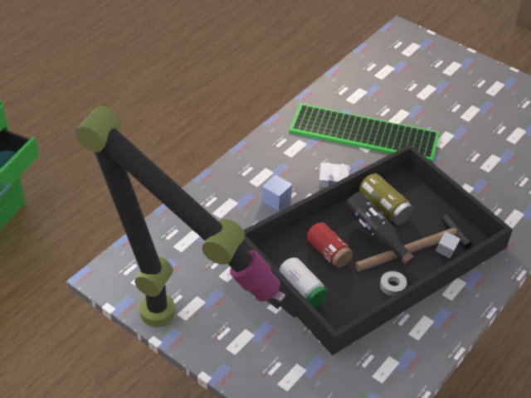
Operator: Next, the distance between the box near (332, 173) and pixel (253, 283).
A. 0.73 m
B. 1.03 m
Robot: A
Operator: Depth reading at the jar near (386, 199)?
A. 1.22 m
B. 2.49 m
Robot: B
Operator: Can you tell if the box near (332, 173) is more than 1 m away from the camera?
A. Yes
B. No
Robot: A
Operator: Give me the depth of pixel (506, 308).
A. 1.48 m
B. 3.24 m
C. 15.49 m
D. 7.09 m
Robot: B
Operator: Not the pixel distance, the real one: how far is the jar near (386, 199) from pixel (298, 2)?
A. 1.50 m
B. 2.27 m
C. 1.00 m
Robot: B
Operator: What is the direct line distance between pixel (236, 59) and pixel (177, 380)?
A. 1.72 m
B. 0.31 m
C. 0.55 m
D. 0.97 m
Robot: A
